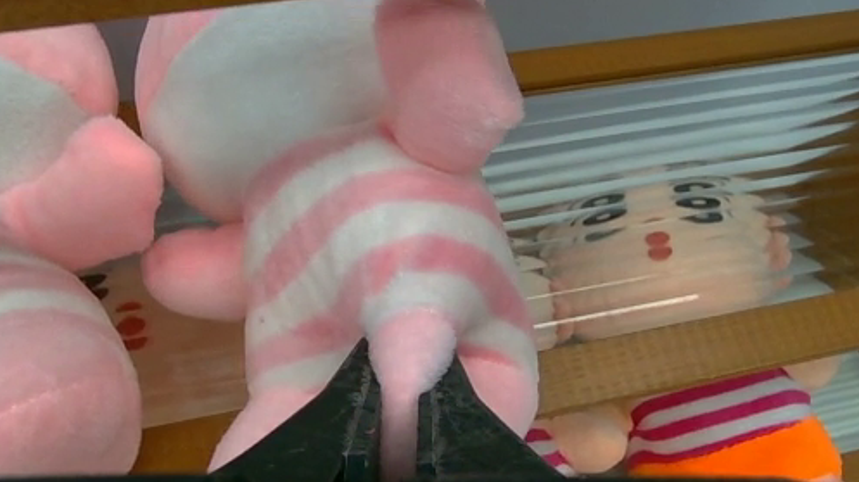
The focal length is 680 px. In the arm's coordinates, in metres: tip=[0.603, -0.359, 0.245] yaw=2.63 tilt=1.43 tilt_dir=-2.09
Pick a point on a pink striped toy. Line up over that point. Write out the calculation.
Pink striped toy: at (344, 199)
Where the gripper would land: (408, 351)
Offset right in the picture ≈ -0.014 m
Offset up in the picture ≈ 0.021 m
Picture right, in the arm's axes = (cos(yaw), sin(yaw)) = (cos(2.63), sin(2.63)) = (-0.872, 0.490)
Picture up, in the arm's axes = (-sin(yaw), cos(yaw)) = (-0.490, -0.872)
Move = offset right * picture right + offset up * picture up = -0.014 * (-0.872, 0.490) + 0.021 * (-0.490, -0.872) = (0.002, -0.025) m
Target = tip + move = (0.603, -0.359) + (0.002, -0.025) = (0.605, -0.384) m
Distance to move = sqrt(0.002^2 + (-0.025)^2) = 0.025 m
Lined up before the move (within 0.02 m)? 0.025 >= 0.02, so no
